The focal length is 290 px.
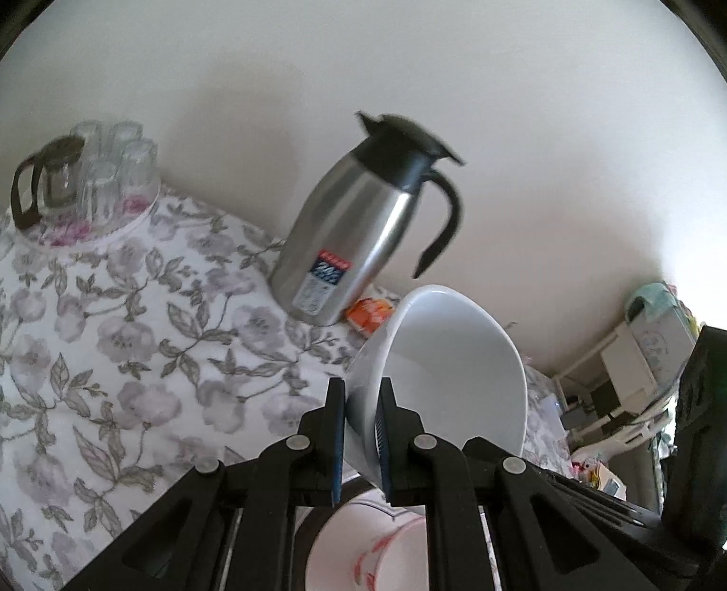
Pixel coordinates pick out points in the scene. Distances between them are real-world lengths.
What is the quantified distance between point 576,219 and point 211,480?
24.59 inches

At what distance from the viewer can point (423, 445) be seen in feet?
0.241

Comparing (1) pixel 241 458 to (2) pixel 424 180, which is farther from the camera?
(2) pixel 424 180

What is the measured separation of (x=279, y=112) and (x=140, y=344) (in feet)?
1.186

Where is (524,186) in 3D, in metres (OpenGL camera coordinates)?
(0.272, 0.187, -0.416)

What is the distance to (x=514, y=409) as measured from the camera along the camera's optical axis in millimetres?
145

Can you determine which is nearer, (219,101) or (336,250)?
(336,250)

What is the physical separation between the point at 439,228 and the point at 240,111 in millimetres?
379

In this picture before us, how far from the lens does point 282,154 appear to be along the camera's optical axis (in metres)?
0.404

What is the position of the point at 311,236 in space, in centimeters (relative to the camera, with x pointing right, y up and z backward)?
(-5.7, 6.5, -31.3)

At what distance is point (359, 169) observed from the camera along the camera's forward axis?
0.902 ft

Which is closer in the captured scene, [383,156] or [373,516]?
[373,516]

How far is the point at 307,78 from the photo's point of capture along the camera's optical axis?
32.7 centimetres

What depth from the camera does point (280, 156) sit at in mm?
406

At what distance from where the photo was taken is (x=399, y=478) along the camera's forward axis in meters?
0.064

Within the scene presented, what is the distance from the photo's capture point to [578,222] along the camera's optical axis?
1.454 ft

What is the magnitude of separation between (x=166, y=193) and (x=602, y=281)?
92.5 centimetres

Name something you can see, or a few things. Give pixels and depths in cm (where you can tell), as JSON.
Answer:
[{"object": "floral cloth", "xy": [95, 341]}, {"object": "white bowl", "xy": [452, 365], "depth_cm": 17.8}, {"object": "steel jug", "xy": [348, 232], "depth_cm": 30.3}, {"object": "round tray", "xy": [134, 218], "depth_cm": 31.6}, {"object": "plate", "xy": [333, 556], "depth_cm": 16.1}, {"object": "glass pot", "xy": [53, 179]}]
